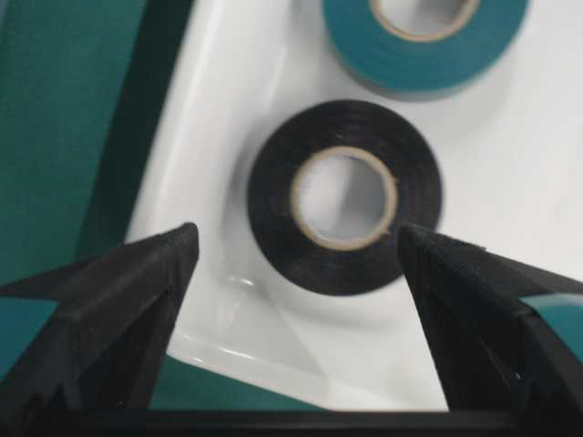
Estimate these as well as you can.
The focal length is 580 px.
> Is point (208, 289) further back in the scene than point (63, 335)?
Yes.
> Compute the depth of point (204, 228) in camera coordinates. (Unit: centimetres)
Around 21.6 cm.
> Where along the depth axis is point (204, 237), counting from the camera in centimetres?
Around 21.7 cm.
> which is nearer, point (167, 298) or point (259, 344)
Point (167, 298).
> Work out how far point (484, 183) is from the camera's viewpoint. (Unit: centimetres)
Around 21.6 cm.
> Please give distance of point (167, 298) from point (204, 228). (Unit: centimetres)
Around 7.3 cm.
> Report the point-to-point distance between point (484, 183) and point (259, 344). (Unit: centimetres)
Around 10.5 cm.
